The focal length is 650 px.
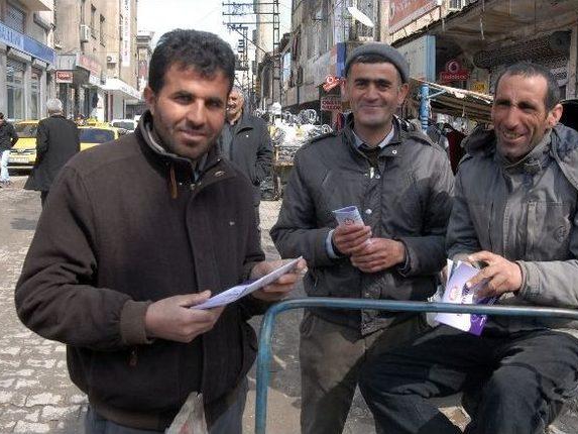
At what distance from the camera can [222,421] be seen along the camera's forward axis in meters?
2.18

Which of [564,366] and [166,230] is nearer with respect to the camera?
[166,230]

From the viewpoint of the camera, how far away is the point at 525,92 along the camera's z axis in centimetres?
259

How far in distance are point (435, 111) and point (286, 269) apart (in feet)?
23.6

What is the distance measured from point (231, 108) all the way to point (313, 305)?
434cm

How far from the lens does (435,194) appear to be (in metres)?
2.92

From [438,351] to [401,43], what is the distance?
13343 mm

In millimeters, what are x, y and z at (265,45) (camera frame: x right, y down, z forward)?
(-2860, -21108, 79939)

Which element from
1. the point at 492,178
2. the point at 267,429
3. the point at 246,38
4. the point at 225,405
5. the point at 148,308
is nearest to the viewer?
the point at 148,308

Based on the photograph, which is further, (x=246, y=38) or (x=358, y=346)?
(x=246, y=38)

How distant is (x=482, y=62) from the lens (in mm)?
13515

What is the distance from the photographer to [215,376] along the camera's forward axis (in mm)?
2022

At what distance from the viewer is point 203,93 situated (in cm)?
189

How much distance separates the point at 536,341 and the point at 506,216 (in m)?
0.51

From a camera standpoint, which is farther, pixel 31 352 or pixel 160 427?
pixel 31 352

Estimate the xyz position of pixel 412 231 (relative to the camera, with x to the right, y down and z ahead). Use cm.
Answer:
(56, 7, 293)

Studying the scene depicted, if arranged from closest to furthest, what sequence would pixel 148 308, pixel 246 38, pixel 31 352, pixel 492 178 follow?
pixel 148 308, pixel 492 178, pixel 31 352, pixel 246 38

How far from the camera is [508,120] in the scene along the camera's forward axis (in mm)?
2604

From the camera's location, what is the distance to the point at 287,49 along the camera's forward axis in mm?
47259

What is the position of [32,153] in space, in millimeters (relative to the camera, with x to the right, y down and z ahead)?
(-7516, -1850, 19123)

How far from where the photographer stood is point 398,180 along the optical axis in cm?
289

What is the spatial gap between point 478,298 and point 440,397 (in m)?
0.46

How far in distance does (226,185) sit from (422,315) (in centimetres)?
138
